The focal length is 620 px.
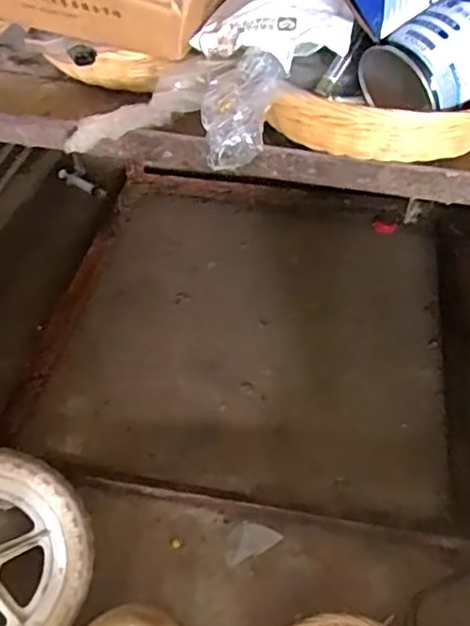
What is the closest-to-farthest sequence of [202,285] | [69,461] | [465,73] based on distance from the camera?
[465,73]
[69,461]
[202,285]

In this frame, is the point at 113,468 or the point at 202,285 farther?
the point at 202,285

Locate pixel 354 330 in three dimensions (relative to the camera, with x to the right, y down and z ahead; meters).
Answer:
(0.213, 0.030, 1.112)

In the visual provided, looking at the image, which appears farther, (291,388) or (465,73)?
(291,388)

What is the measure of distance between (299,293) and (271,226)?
19.2cm

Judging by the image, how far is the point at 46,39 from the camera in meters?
0.435

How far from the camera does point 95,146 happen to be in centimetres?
44.3

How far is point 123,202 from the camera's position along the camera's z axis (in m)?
1.289

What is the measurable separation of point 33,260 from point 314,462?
69.5 cm

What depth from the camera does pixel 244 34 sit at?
392mm

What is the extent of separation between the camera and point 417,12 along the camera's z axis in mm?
368

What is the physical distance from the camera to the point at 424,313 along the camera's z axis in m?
1.156

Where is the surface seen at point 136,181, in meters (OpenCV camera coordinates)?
(-0.210, -0.282, 1.320)

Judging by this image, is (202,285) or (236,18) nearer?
(236,18)

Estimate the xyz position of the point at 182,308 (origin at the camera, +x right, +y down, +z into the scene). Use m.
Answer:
(-0.097, -0.010, 1.148)

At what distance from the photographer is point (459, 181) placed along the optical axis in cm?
41.2

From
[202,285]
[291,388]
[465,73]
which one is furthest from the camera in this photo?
[202,285]

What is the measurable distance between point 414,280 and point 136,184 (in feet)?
2.013

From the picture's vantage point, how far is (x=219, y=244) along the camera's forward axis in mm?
1249

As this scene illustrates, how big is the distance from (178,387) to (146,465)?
136 mm

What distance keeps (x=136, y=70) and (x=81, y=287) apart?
27.68 inches

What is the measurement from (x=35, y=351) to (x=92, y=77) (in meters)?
0.670

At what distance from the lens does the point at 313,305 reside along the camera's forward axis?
45.48 inches
